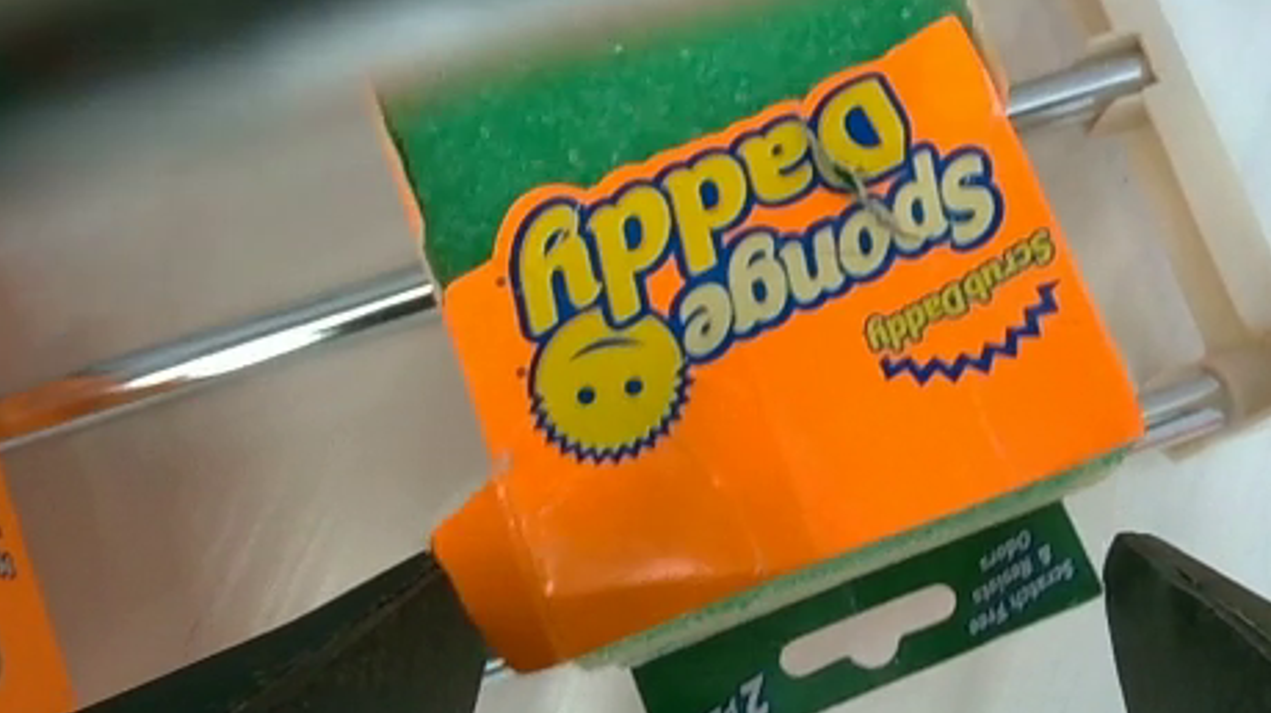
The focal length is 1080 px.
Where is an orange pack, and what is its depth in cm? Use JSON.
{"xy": [808, 335], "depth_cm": 11.9}
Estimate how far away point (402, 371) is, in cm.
19.2
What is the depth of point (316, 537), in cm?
18.8
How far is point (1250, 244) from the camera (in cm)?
17.6
